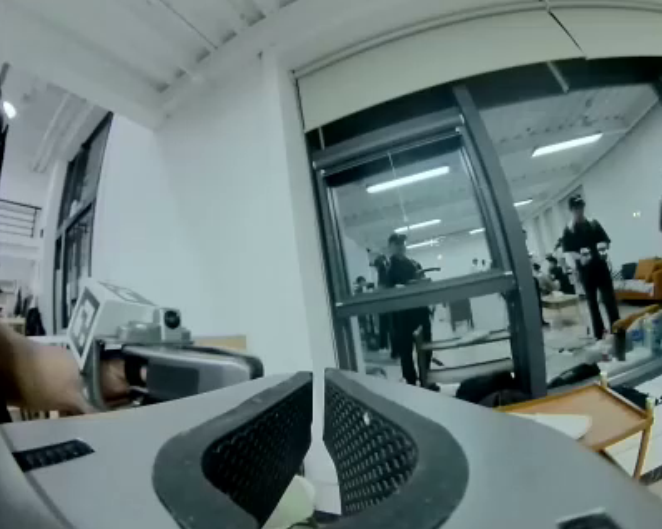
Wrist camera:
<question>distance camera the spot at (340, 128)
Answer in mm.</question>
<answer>approximately 1325 millimetres</answer>
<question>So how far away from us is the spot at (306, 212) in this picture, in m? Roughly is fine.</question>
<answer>approximately 1.22 metres</answer>
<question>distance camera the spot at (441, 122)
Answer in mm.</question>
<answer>approximately 1115 millimetres</answer>
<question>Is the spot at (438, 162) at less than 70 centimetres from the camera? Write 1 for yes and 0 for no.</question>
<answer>0</answer>
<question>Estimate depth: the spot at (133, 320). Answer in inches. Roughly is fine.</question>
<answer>approximately 7 inches</answer>
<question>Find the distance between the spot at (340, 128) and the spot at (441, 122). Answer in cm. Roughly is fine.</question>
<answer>approximately 56 centimetres</answer>
